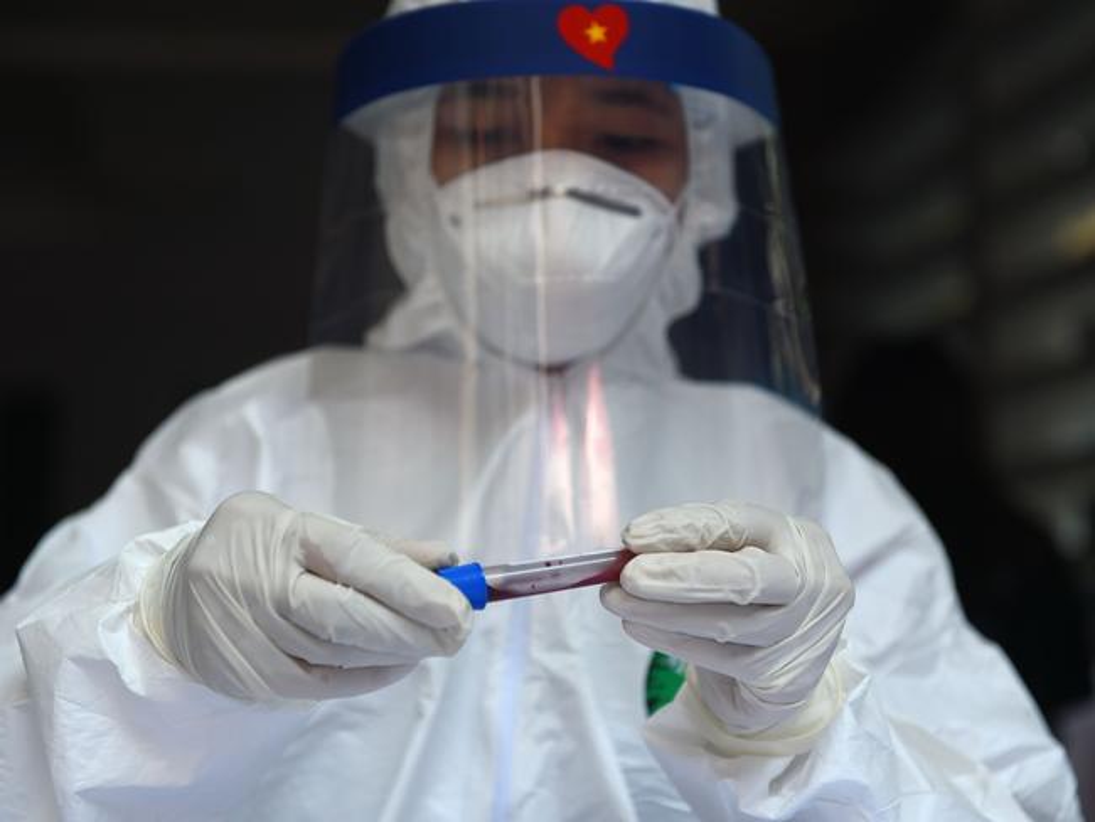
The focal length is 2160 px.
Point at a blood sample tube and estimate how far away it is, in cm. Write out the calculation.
Location: (536, 576)
Opposite edges: (438, 573), (634, 555)
Apparent size = √((634 - 438)² + (573 - 555)²) = 197 px
Physical size ≈ 8.6 cm
Distance = focal length · physical size / apparent size = 2160 · 8.6 / 197 = 94.3 cm
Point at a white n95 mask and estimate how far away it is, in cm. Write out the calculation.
Location: (550, 251)
Opposite edges: (435, 265), (674, 238)
Apparent size = √((674 - 435)² + (265 - 238)²) = 241 px
Physical size ≈ 12.8 cm
Distance = focal length · physical size / apparent size = 2160 · 12.8 / 241 = 114.7 cm
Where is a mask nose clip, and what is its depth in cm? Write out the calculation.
Location: (558, 192)
Opposite edges: (452, 218), (640, 209)
Apparent size = √((640 - 452)² + (218 - 209)²) = 188 px
Physical size ≈ 10.1 cm
Distance = focal length · physical size / apparent size = 2160 · 10.1 / 188 = 116.0 cm
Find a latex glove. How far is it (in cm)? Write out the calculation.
Location: (297, 605)
Opposite edges: (142, 595), (469, 612)
Apparent size = √((469 - 142)² + (612 - 595)²) = 327 px
Physical size ≈ 14.2 cm
Distance = focal length · physical size / apparent size = 2160 · 14.2 / 327 = 93.8 cm
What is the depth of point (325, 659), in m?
0.94
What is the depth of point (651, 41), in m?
1.15
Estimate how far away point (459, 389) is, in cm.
122.7
